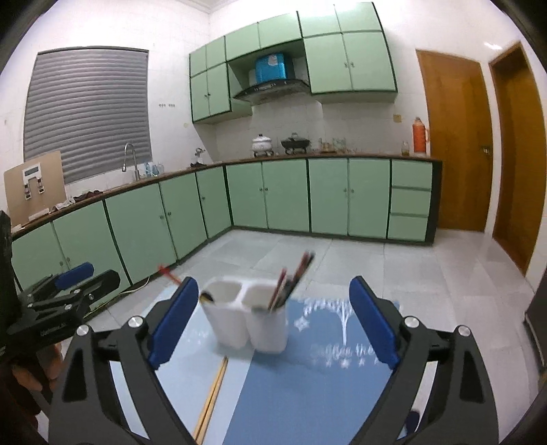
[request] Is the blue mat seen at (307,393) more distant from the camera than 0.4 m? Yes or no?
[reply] No.
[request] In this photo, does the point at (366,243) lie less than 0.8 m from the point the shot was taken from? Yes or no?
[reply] No.
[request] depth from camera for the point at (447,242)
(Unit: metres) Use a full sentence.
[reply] The point at (447,242) lies at roughly 1.52 m from the camera.
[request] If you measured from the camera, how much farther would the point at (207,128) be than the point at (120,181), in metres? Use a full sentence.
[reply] From the camera, the point at (207,128) is more distant than the point at (120,181) by 0.97 m.
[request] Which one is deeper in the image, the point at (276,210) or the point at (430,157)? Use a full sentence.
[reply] Between the point at (430,157) and the point at (276,210), the object deeper in the scene is the point at (276,210).
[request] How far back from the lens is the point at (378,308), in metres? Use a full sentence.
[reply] The estimated depth of the point at (378,308) from the camera is 0.08 m.
